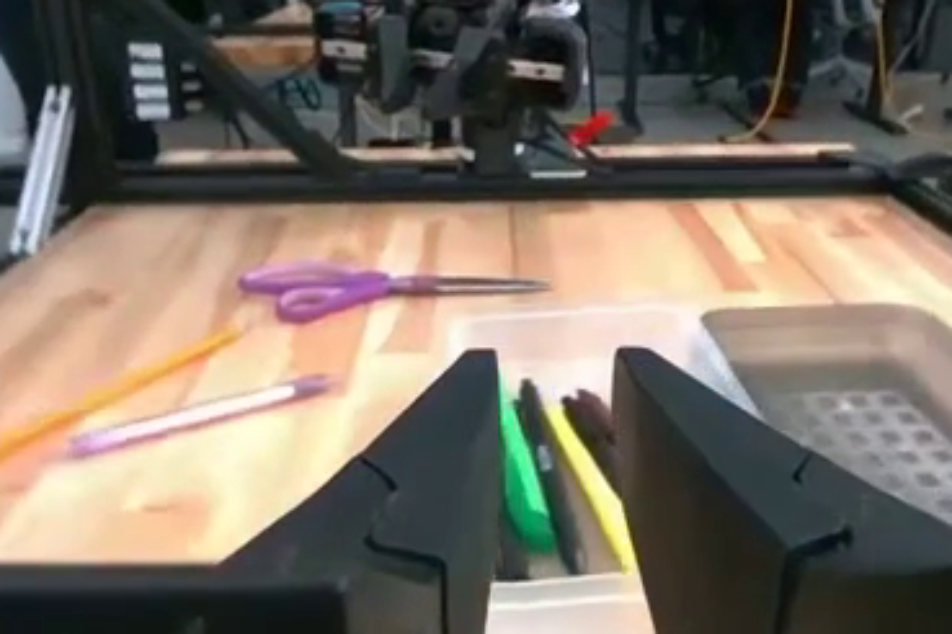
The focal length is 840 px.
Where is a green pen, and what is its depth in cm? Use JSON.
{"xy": [525, 485], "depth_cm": 35.8}
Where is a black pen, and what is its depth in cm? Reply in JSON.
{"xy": [530, 405], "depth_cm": 42.0}
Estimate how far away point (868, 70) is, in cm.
443.6
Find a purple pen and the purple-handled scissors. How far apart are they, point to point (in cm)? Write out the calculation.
Purple pen: at (310, 385), depth ≈ 47.1 cm
Purple-handled scissors: at (318, 289), depth ≈ 58.7 cm
Gap in the image plane ≈ 5.3 cm
Depth gap = 58.7 - 47.1 = 11.6 cm
Straight-line distance = √(gap in the image plane² + depth gap²) = √(5.3² + 11.6²) = 12.8 cm
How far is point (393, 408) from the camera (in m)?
0.459
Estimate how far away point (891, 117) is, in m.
4.398
